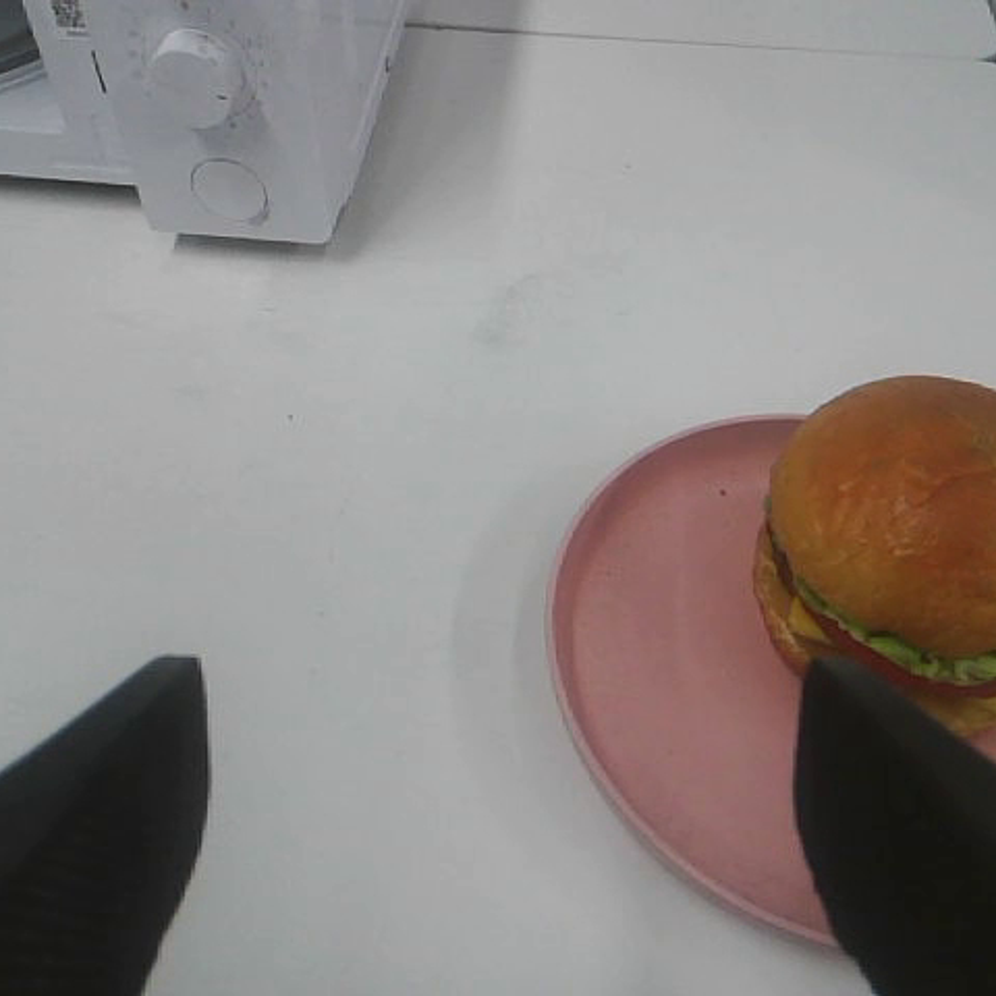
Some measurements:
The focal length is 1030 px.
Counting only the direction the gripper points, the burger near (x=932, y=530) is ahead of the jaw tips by 17.5 centimetres.
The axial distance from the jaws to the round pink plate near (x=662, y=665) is 22.2 centimetres.
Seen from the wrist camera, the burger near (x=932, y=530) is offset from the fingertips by 12.9 centimetres to the right.
